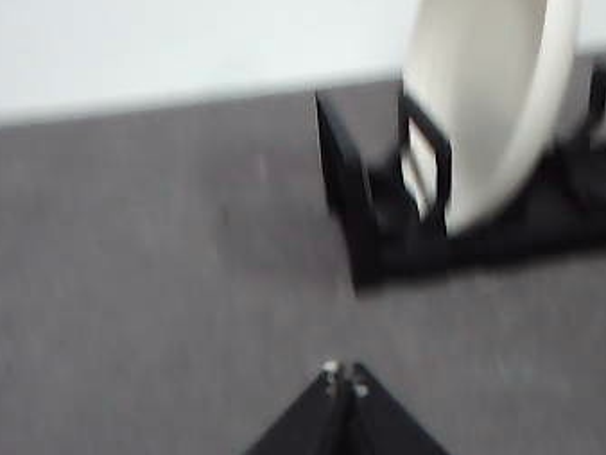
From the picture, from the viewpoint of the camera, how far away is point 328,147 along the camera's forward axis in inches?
18.67

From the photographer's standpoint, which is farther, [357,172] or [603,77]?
[603,77]

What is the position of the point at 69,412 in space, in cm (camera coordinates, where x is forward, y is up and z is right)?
(36.9, -8.2, -10.4)

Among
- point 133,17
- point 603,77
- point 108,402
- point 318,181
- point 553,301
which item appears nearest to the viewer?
point 108,402

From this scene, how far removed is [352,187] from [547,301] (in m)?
0.115

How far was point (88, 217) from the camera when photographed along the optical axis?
0.553 meters

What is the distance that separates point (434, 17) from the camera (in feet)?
1.680

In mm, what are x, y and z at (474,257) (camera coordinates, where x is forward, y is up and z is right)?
(434, -16, 92)

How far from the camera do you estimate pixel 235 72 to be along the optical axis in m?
0.779

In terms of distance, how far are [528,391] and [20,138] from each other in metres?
0.526

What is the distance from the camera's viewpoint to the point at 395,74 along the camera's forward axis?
0.794 metres

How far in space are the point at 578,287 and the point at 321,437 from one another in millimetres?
341

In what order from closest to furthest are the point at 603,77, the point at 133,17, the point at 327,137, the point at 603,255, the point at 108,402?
1. the point at 108,402
2. the point at 603,255
3. the point at 327,137
4. the point at 603,77
5. the point at 133,17

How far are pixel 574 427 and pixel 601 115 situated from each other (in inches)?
10.99

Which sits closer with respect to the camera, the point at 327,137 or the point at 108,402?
the point at 108,402

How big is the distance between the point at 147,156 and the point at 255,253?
19.9 cm

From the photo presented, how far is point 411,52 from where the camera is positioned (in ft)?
1.724

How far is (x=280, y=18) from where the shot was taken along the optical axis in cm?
76.3

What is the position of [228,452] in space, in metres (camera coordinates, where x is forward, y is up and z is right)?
(0.334, -0.092, -0.030)

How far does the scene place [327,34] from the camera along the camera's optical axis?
0.774 meters

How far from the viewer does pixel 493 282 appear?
0.428 meters

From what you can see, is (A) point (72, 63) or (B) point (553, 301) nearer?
(B) point (553, 301)

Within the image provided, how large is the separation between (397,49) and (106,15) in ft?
0.891
